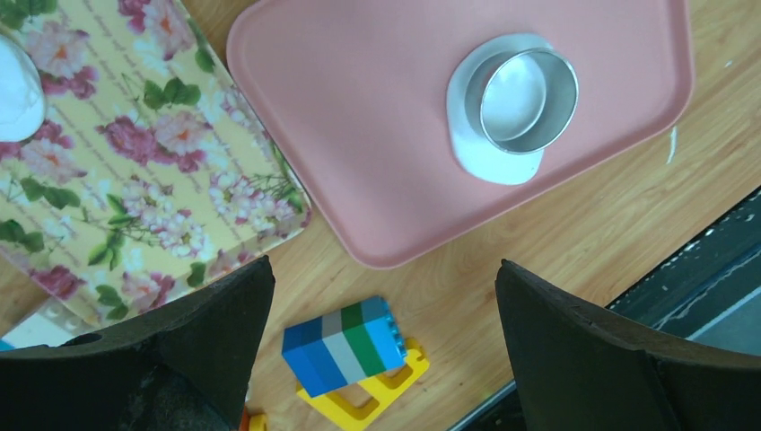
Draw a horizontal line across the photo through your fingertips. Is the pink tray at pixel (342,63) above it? Yes.
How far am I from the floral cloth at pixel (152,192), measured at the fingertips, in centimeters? Roughly 22.9 centimeters.
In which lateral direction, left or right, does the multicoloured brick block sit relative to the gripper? Left.
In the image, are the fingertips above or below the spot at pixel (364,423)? Above.
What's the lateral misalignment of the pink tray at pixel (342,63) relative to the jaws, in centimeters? Left 3.1 centimeters.
